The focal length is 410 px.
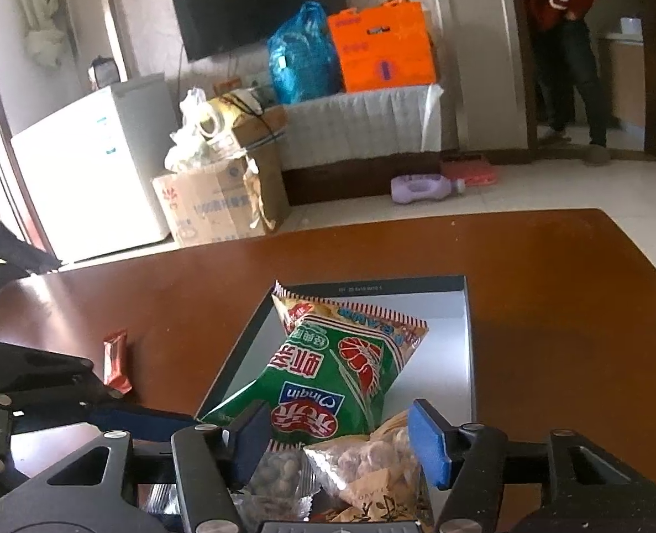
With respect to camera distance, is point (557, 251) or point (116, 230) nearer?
point (557, 251)

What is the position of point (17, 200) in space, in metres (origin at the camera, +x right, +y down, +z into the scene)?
(-1.928, -0.461, 2.013)

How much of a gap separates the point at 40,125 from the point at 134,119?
58.9cm

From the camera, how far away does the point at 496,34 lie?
1.786m

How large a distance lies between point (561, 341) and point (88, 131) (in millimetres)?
2153

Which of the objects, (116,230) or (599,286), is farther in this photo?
(116,230)

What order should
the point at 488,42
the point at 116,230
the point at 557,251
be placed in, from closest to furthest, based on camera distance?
the point at 557,251 < the point at 488,42 < the point at 116,230

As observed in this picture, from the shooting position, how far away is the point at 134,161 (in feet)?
6.011

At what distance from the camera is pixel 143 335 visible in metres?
0.426

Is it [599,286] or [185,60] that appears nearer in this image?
[599,286]

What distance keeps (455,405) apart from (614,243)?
30.9cm

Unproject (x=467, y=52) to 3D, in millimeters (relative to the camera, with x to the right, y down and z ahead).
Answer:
(715, -1144, 1879)

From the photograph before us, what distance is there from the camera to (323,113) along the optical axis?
179.1cm

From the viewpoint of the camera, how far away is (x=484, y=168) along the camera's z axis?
192.7 cm

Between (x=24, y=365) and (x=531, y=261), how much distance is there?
1.445 ft

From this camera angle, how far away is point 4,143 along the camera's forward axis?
1.830 m

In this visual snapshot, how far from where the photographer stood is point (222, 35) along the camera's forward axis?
6.525 feet

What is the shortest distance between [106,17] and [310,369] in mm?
2796

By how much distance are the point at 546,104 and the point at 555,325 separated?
2562mm

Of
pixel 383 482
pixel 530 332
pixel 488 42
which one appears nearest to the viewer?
pixel 383 482

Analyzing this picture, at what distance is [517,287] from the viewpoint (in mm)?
366

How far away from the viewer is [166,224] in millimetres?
2034

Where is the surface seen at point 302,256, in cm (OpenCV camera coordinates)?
(-3.2, -1.2, 50.9)
